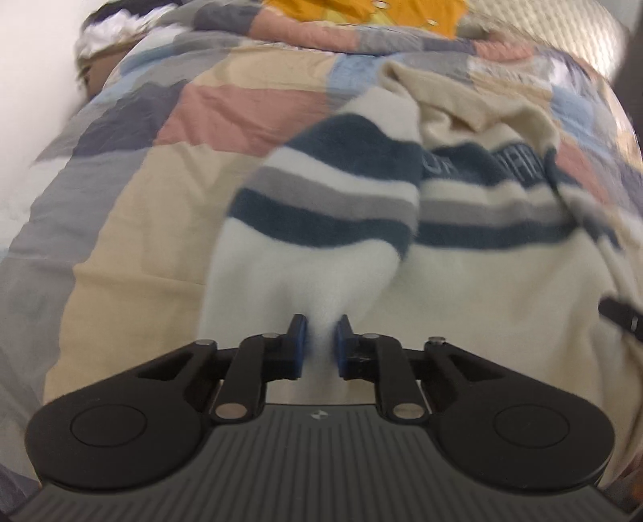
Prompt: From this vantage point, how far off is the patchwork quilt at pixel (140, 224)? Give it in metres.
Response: 0.271 metres

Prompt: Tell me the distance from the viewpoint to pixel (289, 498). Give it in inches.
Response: 1.5 inches

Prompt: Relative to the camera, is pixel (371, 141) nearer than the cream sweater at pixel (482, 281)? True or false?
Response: false

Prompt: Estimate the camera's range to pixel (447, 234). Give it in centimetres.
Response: 27.2 centimetres

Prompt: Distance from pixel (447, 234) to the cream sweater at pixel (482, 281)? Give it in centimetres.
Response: 5.6 centimetres

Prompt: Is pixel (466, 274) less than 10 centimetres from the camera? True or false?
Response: false

